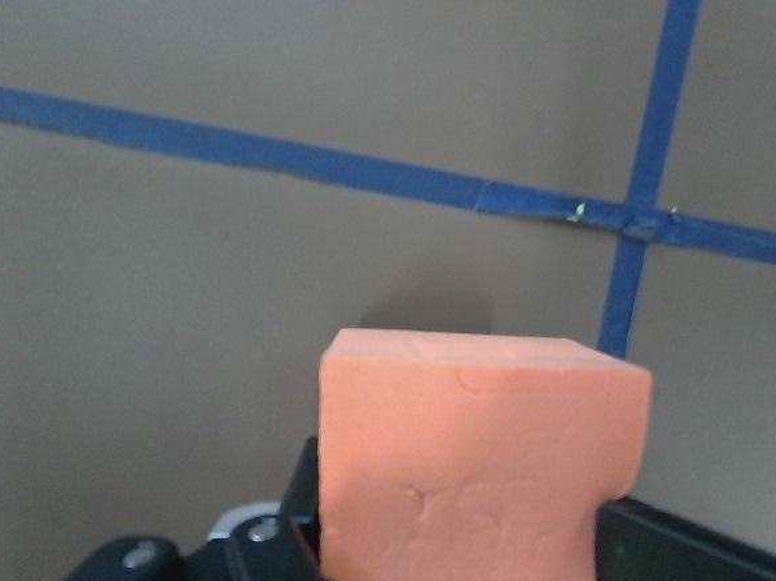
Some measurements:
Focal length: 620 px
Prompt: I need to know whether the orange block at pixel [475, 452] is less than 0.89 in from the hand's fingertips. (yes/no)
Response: no

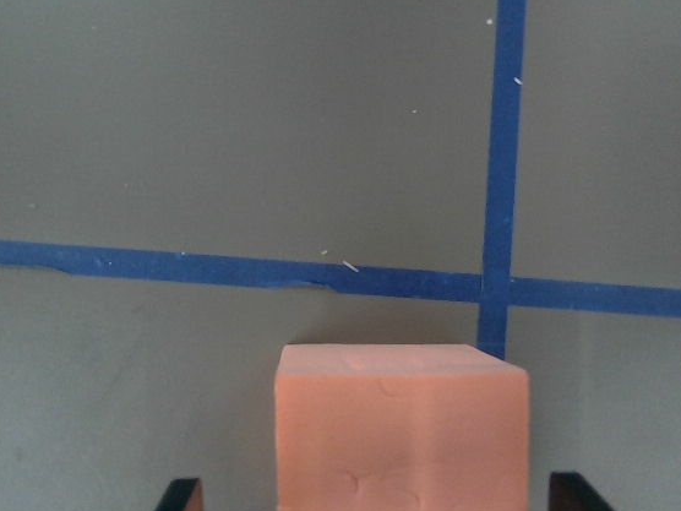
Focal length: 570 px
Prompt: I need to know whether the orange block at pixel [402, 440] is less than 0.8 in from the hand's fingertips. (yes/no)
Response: no

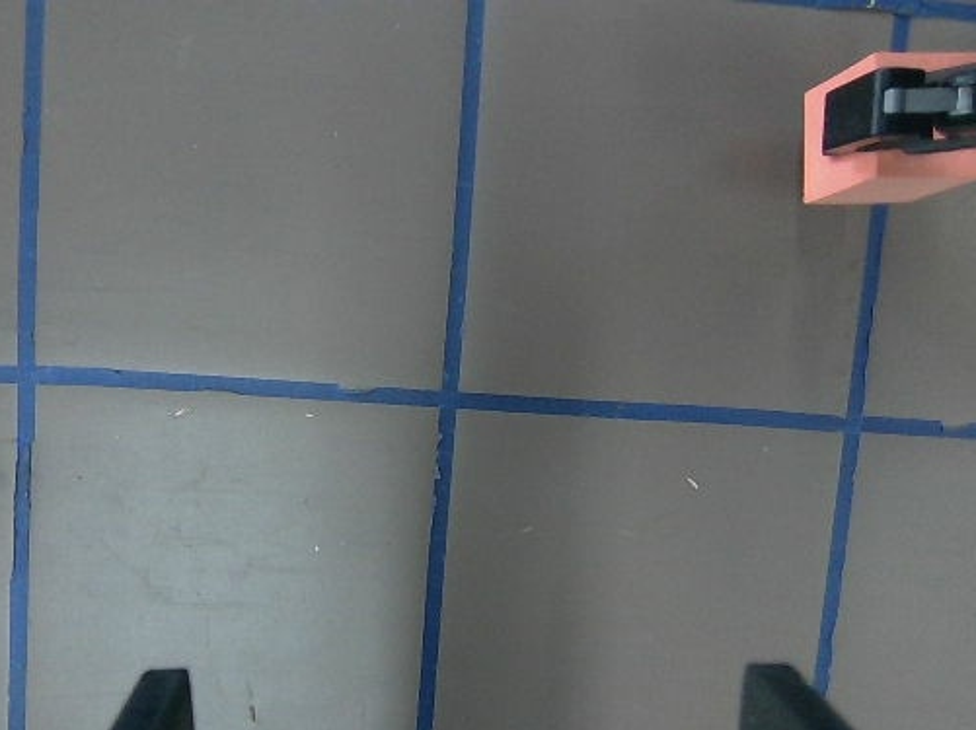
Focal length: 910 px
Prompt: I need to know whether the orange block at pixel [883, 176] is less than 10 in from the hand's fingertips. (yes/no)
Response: no

